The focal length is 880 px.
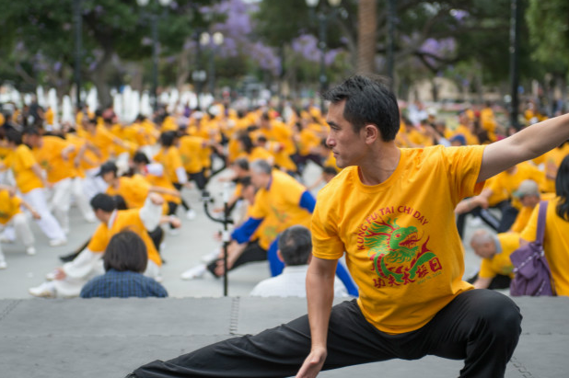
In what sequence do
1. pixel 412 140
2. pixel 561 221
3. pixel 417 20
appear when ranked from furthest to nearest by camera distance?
pixel 417 20 > pixel 412 140 > pixel 561 221

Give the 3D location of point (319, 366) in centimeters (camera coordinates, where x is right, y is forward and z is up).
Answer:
(14, 352, -71)

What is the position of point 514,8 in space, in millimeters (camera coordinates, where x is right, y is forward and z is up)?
(4338, 16682, 3407)

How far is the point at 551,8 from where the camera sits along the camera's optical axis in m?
15.3

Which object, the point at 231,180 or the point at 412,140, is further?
the point at 412,140

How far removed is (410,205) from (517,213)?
23.6 ft

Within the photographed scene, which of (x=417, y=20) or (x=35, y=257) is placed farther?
(x=417, y=20)

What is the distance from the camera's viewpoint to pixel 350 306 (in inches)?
149

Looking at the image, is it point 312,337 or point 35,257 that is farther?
point 35,257

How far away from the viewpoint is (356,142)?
11.1 ft

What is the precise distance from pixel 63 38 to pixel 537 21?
2307 centimetres

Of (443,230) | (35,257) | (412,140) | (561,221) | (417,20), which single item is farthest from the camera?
(417,20)

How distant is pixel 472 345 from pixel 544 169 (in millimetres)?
9130

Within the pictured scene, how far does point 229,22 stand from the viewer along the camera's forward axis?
5768 centimetres

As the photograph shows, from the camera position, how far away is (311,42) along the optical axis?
195 feet

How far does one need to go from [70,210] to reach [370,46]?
45.3 ft

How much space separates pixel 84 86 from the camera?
60856mm

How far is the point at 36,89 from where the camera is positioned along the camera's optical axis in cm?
5301

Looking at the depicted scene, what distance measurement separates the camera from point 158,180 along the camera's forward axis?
1291 centimetres

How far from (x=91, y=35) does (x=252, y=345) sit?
1340 inches

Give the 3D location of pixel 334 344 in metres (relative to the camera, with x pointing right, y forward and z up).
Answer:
(0.21, 3.69, -0.66)

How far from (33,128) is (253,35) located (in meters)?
28.8

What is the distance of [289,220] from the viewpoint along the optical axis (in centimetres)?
913
